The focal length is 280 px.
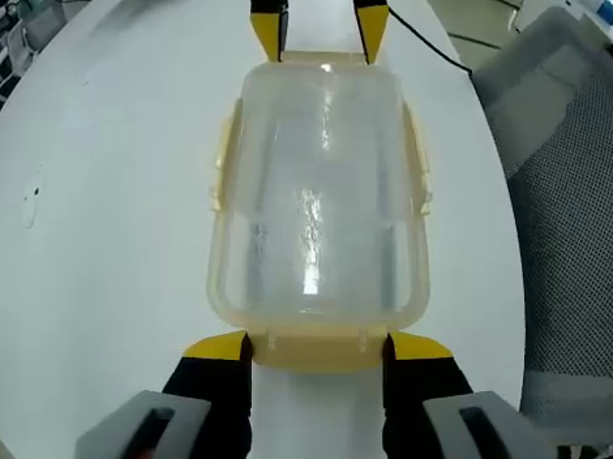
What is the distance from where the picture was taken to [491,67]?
249mm

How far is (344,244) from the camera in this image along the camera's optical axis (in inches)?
6.91

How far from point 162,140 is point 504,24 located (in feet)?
10.498

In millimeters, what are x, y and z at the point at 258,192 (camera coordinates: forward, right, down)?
(181, -32, -24)

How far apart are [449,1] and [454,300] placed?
117.45 inches

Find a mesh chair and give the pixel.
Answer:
(584, 230)

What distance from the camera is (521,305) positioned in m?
0.182

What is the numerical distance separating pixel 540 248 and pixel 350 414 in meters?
0.238

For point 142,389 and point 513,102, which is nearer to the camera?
point 142,389

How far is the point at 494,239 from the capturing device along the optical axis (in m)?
0.205

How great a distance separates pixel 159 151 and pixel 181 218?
0.085m

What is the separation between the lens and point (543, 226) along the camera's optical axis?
208 mm

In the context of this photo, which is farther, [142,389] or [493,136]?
[493,136]

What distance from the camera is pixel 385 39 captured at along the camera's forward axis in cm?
29.8

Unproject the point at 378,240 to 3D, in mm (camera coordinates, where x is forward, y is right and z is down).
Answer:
(177, 47, 8)

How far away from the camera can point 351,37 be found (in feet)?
0.985

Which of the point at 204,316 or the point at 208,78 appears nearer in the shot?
the point at 204,316

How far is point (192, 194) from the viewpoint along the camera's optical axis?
23.1 centimetres

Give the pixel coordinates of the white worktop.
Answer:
[89, 217]

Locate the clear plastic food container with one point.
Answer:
(317, 197)
